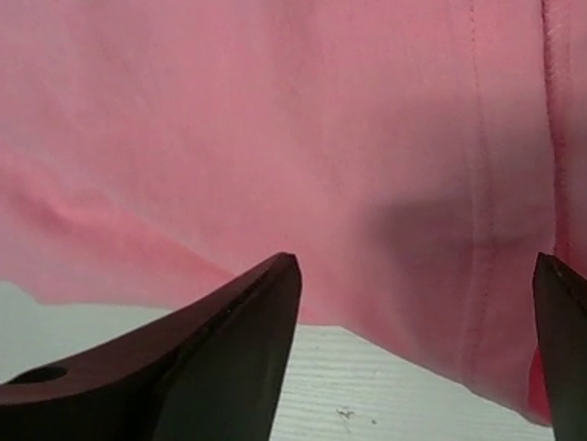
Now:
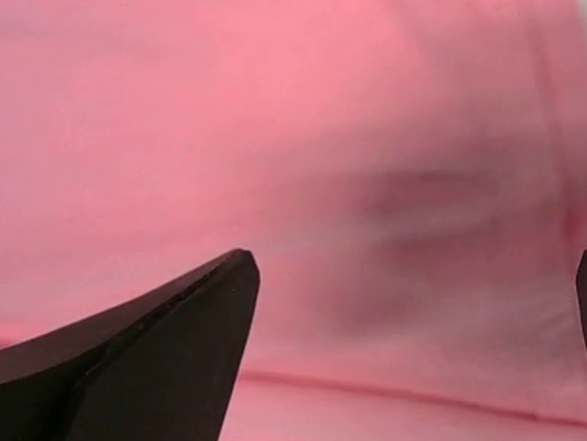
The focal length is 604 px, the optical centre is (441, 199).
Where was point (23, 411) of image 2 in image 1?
on the gripper
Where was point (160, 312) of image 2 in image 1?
on the gripper
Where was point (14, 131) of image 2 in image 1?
out of view
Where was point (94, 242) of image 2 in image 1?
out of view
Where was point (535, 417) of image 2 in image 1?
out of view
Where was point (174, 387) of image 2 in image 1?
on the gripper
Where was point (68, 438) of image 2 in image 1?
on the gripper
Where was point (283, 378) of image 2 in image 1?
out of view
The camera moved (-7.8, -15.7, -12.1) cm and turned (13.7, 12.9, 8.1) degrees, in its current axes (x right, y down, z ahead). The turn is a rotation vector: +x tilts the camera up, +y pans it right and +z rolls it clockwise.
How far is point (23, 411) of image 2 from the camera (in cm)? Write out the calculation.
Same point in image 1: it moves with the camera, so can't triangulate
Depth ≈ 6.7 cm
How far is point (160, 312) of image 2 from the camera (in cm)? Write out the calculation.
Same point in image 1: it moves with the camera, so can't triangulate
Depth ≈ 10.1 cm
